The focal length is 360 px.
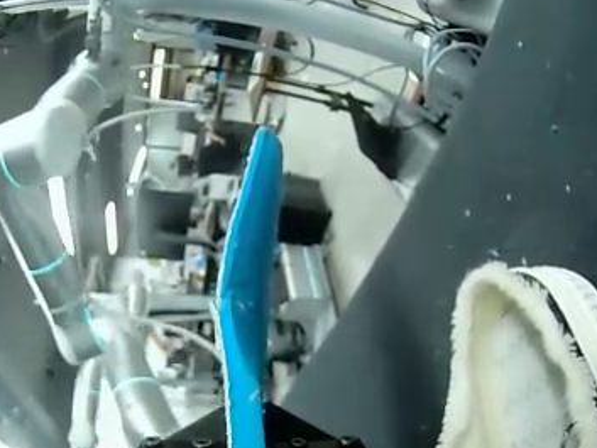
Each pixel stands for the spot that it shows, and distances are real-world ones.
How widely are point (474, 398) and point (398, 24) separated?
106.4cm

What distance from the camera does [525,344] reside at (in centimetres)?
15.1

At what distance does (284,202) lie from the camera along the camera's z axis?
2317 millimetres

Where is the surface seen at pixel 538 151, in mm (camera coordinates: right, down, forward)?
(140, -48, 171)

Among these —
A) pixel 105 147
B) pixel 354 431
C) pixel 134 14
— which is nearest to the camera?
pixel 354 431

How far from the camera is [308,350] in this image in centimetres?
216.5

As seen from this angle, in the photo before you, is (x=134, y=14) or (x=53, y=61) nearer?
(x=134, y=14)

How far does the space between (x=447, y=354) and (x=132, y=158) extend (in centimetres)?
563.2

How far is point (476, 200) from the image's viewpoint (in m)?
0.220

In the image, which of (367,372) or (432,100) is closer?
(367,372)

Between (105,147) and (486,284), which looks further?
(105,147)

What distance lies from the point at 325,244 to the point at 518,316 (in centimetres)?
223.1

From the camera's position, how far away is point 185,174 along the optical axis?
15.664ft

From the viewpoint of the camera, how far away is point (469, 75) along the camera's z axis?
912mm

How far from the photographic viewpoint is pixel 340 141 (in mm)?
2329

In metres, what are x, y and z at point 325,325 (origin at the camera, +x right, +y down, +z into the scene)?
(0.164, 0.582, 2.010)

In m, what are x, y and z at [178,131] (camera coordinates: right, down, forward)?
(-1.689, -1.400, 4.881)

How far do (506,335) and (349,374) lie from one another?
22.2 cm

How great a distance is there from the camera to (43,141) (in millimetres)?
420

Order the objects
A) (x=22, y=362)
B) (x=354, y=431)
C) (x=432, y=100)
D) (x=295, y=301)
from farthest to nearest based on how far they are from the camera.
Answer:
(x=22, y=362) → (x=295, y=301) → (x=432, y=100) → (x=354, y=431)

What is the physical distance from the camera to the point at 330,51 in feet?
7.733

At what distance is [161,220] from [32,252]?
6.256ft

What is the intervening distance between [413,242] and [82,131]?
536 millimetres
